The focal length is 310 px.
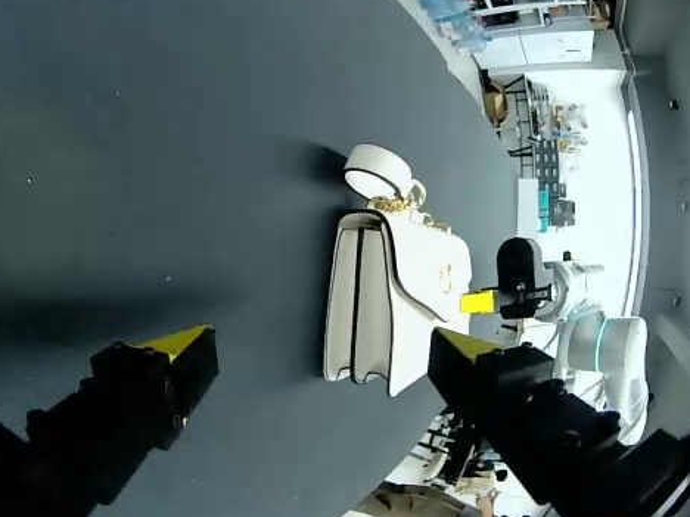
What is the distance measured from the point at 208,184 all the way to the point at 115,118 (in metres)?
0.07

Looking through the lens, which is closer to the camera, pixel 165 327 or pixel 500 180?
pixel 165 327

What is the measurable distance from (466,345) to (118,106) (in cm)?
18.3

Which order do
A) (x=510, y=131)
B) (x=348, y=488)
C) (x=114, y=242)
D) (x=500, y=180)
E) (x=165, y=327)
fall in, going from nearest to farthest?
(x=114, y=242) < (x=165, y=327) < (x=348, y=488) < (x=500, y=180) < (x=510, y=131)

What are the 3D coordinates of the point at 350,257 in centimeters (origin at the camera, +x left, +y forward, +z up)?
(-0.4, 23.6, 0.1)

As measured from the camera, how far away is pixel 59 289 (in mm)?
98

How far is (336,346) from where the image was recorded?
23.8 cm

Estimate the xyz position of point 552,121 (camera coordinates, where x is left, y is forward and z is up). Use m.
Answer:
(-3.304, 3.747, 2.010)

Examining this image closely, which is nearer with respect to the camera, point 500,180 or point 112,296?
point 112,296

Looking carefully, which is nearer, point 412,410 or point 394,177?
point 394,177

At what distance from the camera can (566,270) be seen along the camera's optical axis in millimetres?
394

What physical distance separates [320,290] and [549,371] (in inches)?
7.29

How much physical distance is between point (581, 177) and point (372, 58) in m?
4.89

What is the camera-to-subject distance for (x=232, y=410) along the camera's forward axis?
18.4 cm

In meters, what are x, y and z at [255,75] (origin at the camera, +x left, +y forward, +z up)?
(0.056, 0.170, 0.117)

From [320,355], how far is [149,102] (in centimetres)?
22.1

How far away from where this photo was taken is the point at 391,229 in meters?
0.22

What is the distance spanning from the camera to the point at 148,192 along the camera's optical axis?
0.13 metres

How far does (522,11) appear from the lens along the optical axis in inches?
95.59

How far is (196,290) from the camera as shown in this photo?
0.16 meters

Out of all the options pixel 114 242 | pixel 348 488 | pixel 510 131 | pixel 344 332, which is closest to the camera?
pixel 114 242

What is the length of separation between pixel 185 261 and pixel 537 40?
15.320 feet

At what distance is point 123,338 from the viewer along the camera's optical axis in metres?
0.13
